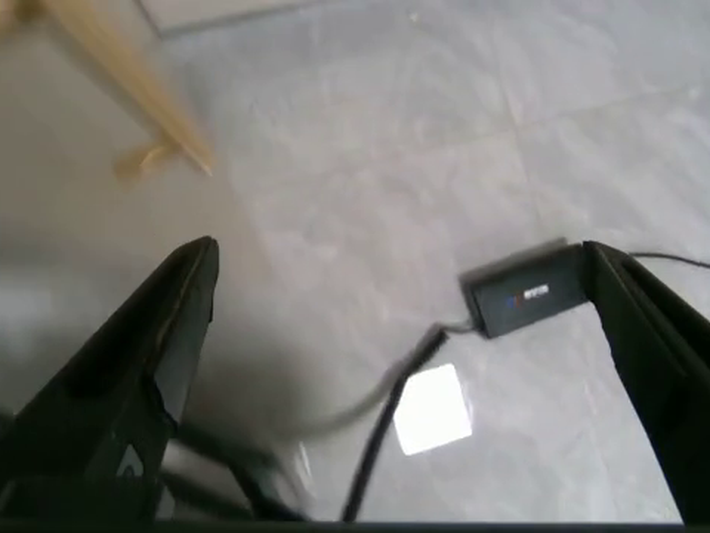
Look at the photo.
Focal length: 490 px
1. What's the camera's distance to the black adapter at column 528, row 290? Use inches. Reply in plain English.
It's roughly 30.1 inches from the lens.
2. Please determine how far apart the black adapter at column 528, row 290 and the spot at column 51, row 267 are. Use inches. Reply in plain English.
Roughly 29.4 inches.
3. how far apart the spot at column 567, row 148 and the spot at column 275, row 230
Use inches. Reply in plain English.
Around 19.9 inches.
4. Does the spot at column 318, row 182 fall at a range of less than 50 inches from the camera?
yep
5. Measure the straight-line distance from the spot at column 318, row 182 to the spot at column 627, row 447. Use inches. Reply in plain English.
Estimated: 26.5 inches.
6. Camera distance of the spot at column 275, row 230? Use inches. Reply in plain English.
Roughly 30.5 inches from the viewpoint.
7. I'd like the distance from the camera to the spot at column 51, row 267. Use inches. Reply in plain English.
It's about 29.7 inches away.
